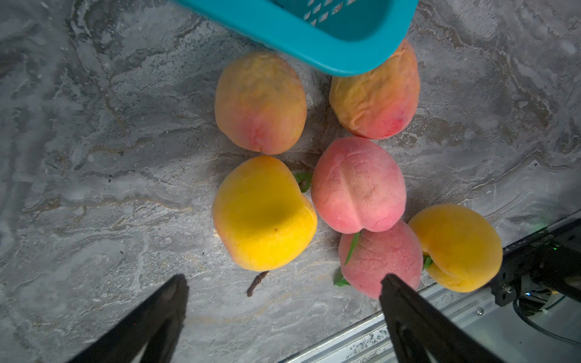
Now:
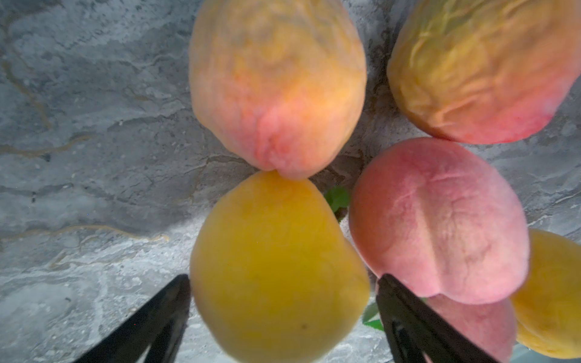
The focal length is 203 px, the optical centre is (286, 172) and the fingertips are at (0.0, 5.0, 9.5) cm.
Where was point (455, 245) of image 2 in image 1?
[359, 190]
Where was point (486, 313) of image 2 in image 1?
[399, 246]
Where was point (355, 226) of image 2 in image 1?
[312, 192]
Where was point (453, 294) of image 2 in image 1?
[365, 223]
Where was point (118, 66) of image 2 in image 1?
[168, 98]
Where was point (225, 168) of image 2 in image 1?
[230, 160]
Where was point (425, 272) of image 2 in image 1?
[348, 210]
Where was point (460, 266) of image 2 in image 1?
[362, 202]
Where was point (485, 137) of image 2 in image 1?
[376, 133]
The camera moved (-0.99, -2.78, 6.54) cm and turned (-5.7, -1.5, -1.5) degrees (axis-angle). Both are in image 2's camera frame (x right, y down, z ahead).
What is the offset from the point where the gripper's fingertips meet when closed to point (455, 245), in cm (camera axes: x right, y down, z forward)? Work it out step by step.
In image 1: (359, 190)
Lens distortion: small
Corrected for the turn = (359, 190) rotated by (5.7, 1.5, 1.5) degrees = (364, 172)
Shift in x = 364 - 455 = -91 px
Pixels from centre = 364 - 286 = 78 px
Depth = (focal length × move right - pixels from centre × move ahead) / shift = (203 × (-0.99) - 78 × 6.54) / (-91) = (-200.97 - 510.12) / (-91) = -711.09 / (-91) = 7.8 cm
Right of the camera = (x - centre x) × depth / focal length = (455 - 286) × 7.8 / 203 = 6.5 cm
Down from the camera = (y - centre y) × depth / focal length = (245 - 172) × 7.8 / 203 = 2.8 cm
Offset = (right, down, depth) - fingertips = (6.5, 2.8, 7.8) - (0.0, 5.0, 9.5) = (6.5, -2.2, -1.7) cm
Between the fingers? no
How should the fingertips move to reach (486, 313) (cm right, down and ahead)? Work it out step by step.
In image 1: (399, 246)
Lens distortion: small
Corrected for the turn = (399, 246) rotated by (5.7, 1.5, 1.5) degrees = (401, 228)
Shift in x = 401 - 486 = -85 px
Pixels from centre = 401 - 286 = 115 px
Depth = (focal length × move right - pixels from centre × move ahead) / shift = (203 × (-0.99) - 115 × 6.54) / (-85) = (-200.97 - 752.1) / (-85) = -953.07 / (-85) = 11.2 cm
Right of the camera ≈ 11.1 cm
Down from the camera ≈ 7.3 cm
Offset = (right, down, depth) - fingertips = (11.1, 7.3, 11.2) - (0.0, 5.0, 9.5) = (11.1, 2.3, 1.7) cm
Between the fingers? no
